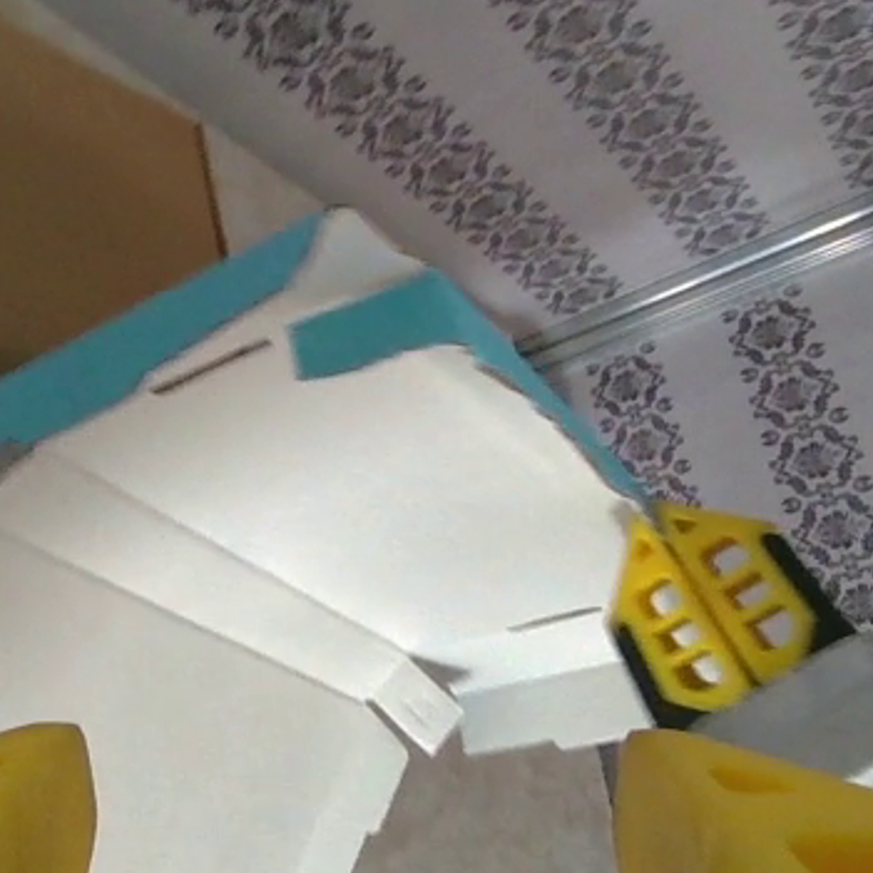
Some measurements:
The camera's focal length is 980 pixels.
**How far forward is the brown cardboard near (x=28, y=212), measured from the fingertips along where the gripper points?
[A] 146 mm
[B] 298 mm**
[B]

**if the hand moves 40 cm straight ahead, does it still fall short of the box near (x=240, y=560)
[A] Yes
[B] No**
[B]

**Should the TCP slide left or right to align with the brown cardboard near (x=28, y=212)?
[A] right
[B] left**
[B]

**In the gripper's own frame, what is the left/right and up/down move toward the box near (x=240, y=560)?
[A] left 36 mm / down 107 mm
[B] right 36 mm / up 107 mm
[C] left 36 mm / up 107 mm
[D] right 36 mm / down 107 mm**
[A]

